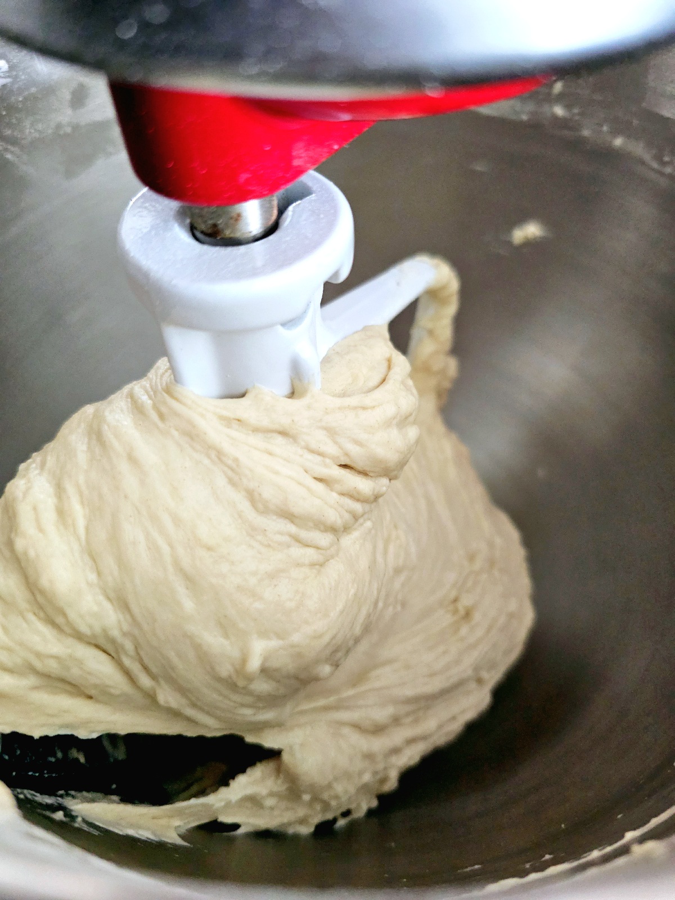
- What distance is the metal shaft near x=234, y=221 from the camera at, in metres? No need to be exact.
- 0.16 metres
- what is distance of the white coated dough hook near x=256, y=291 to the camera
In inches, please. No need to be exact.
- 6 inches
